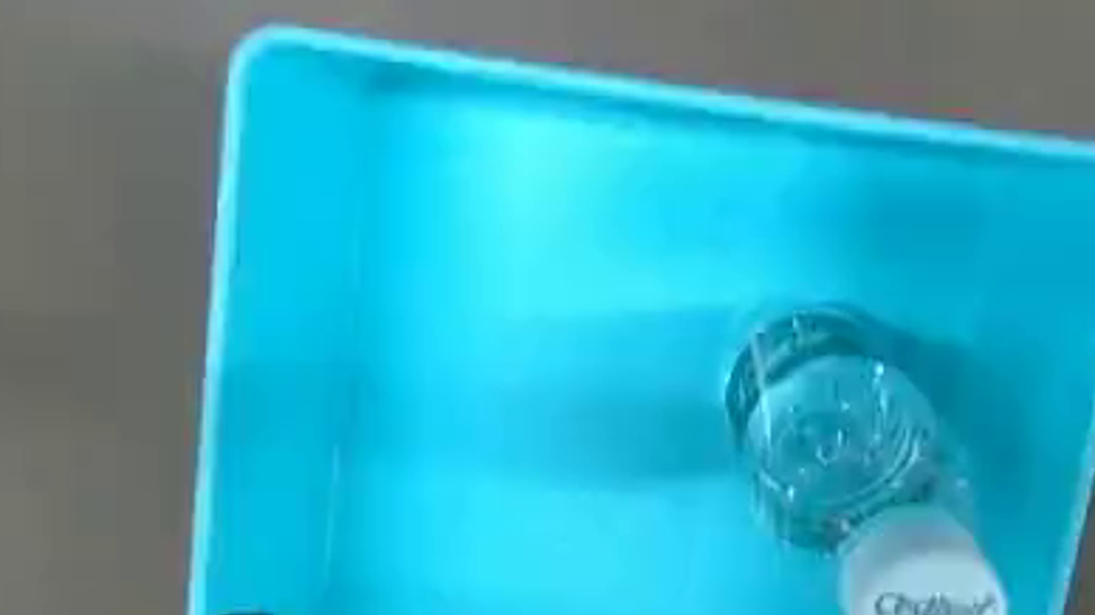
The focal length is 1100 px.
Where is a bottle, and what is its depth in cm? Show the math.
Location: (856, 464)
Opposite edges: (791, 540), (952, 442)
Apparent span = √((952 - 791)² + (540 - 442)²) = 188 px
Actual span ≈ 5.2 cm
Depth = focal length · actual span / apparent span = 1100 · 5.2 / 188 = 30.4 cm
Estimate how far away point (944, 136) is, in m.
0.277
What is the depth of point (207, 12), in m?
0.371
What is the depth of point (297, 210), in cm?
32.5
